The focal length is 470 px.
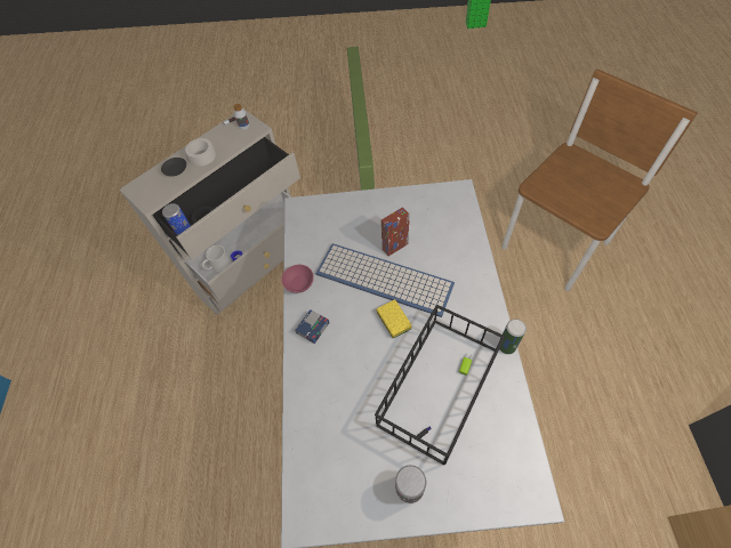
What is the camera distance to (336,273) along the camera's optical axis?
1.556m

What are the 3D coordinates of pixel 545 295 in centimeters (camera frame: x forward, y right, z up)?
(237.3, 90.1, -10.6)

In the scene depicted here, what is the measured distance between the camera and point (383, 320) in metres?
1.444

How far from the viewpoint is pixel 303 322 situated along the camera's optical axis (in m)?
1.455

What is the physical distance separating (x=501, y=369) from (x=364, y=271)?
521 mm

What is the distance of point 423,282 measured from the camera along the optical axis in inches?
59.68

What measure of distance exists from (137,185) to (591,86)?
1.884 metres

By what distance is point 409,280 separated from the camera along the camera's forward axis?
152.3cm

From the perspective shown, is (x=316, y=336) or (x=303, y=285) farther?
(x=303, y=285)

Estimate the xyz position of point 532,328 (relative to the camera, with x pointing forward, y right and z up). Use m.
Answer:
(2.283, 0.806, -0.261)

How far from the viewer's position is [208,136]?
193.2cm

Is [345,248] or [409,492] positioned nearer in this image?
[409,492]

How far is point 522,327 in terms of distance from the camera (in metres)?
1.290

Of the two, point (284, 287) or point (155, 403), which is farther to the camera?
point (155, 403)

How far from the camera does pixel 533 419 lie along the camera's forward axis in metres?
1.290

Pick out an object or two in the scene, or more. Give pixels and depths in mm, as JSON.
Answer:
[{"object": "bowl", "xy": [297, 279], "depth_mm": 1565}, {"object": "can", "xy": [410, 483], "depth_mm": 1122}, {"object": "box", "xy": [312, 327], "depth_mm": 1445}]

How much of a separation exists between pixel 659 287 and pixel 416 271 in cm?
153.7

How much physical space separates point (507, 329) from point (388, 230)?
464 mm
